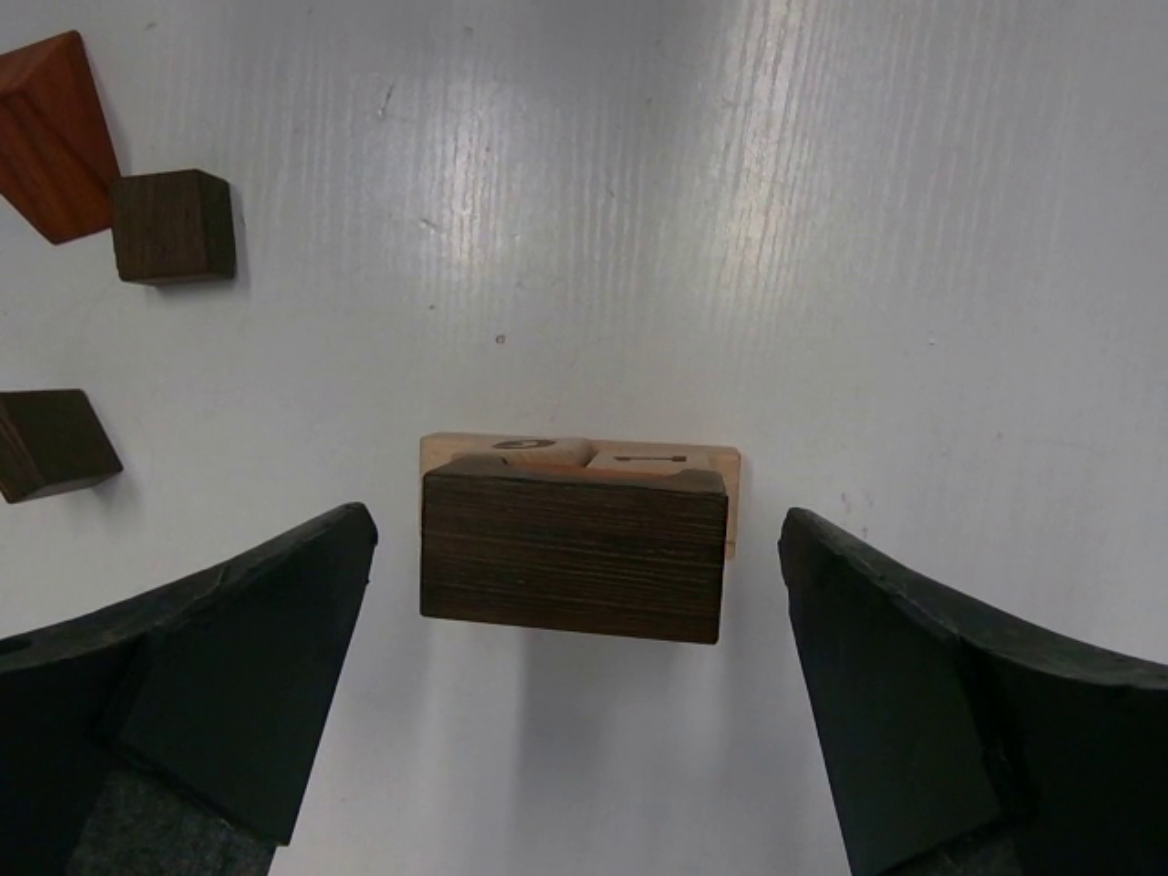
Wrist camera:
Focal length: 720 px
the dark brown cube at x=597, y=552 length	2.3 inches
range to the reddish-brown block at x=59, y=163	8.1 inches
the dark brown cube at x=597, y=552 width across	1.2 inches
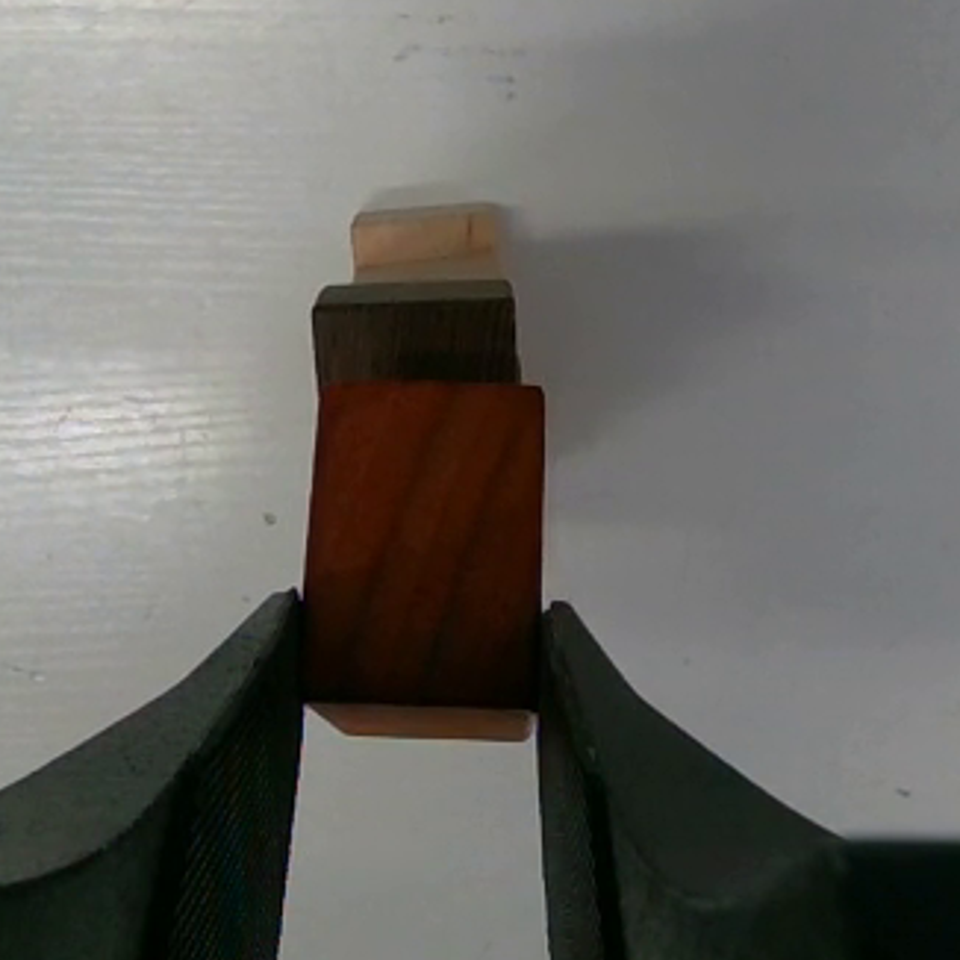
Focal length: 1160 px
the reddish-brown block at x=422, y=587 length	1.6 inches
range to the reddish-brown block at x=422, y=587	5.5 inches
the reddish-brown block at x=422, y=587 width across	1.1 inches
